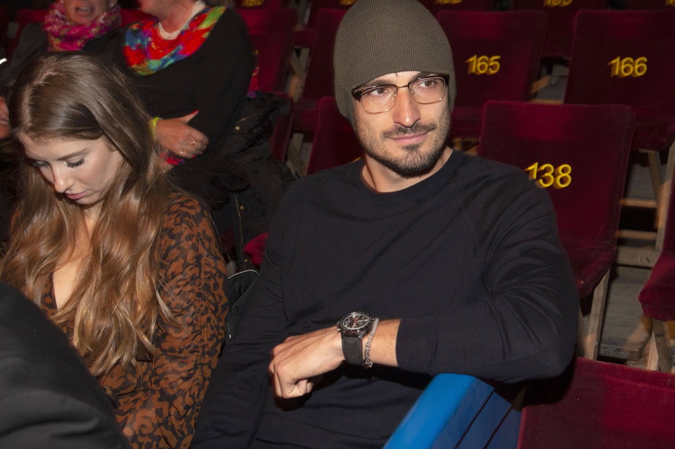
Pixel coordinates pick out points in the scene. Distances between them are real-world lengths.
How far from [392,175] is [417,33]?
0.95ft

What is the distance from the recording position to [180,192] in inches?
66.3

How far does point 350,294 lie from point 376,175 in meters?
0.27

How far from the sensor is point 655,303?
6.76 feet

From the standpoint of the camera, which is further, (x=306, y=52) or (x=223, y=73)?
(x=306, y=52)

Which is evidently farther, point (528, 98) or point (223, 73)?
point (528, 98)

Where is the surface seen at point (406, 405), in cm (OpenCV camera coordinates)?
(12, 33, 135)

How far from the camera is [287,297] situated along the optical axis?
5.01 feet

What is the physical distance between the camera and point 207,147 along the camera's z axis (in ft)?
8.55

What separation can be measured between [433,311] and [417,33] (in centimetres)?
56

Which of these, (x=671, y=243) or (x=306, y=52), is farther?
(x=306, y=52)

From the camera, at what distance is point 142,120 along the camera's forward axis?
5.37 feet

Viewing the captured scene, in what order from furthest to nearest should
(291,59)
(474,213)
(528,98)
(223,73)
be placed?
(291,59)
(528,98)
(223,73)
(474,213)

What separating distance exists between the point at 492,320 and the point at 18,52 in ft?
10.2

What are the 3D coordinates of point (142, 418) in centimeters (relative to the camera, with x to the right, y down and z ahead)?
(-38, 38, 145)

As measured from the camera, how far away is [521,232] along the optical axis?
4.32ft

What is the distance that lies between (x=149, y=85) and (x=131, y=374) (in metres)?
1.33

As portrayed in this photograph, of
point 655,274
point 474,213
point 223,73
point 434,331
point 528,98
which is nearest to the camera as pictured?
point 434,331

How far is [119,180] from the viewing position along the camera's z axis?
1606 millimetres

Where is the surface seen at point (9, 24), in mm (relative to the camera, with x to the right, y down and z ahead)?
(-2199, -1343, 4949)

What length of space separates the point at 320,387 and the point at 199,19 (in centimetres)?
175

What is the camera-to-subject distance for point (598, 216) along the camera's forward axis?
2.42 meters

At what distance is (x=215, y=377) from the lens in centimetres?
152
